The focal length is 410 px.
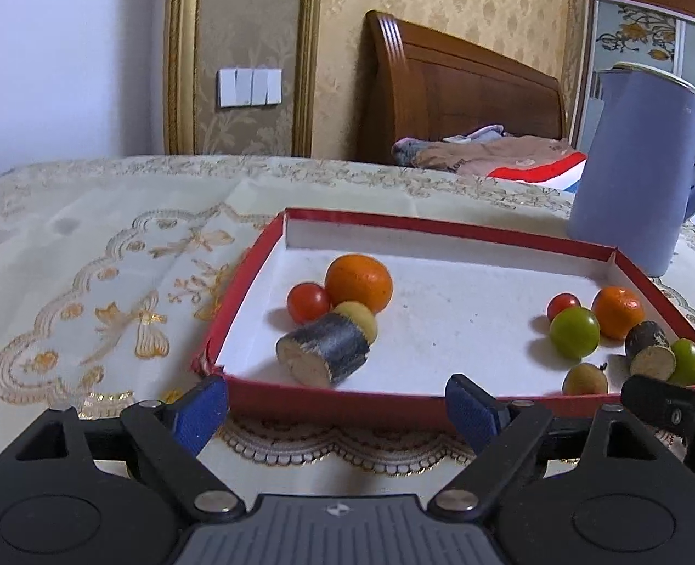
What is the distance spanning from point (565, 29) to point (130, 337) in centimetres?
308.0

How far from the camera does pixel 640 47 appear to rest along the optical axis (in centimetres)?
237.3

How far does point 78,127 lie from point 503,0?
1885 millimetres

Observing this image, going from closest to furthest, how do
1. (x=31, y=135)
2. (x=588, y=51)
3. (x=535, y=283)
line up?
(x=535, y=283), (x=31, y=135), (x=588, y=51)

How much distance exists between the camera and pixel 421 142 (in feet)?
3.916

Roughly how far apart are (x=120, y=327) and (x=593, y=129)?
385.0 centimetres

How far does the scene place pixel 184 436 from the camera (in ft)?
0.323

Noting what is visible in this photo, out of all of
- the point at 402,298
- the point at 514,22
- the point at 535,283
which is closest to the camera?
the point at 402,298

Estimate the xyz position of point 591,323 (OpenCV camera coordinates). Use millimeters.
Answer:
(157, 26, 231)

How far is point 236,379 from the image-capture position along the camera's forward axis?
163 millimetres

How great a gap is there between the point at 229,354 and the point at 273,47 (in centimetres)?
92.6

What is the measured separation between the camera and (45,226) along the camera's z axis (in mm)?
351

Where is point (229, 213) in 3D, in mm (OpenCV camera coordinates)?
(-117, -69, 391)

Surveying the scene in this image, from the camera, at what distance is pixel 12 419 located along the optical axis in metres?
0.153

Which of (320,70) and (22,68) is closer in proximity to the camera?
(22,68)

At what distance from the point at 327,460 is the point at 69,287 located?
9.26 inches

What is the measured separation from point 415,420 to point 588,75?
3.845 metres

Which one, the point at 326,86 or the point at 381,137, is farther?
the point at 381,137

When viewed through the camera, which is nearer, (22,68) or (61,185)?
(61,185)

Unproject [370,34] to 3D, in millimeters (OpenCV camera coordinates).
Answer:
(75, -763, 1105)

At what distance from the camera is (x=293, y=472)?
0.538ft

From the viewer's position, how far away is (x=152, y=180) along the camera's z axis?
490 millimetres

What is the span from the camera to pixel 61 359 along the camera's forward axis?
19.9 cm
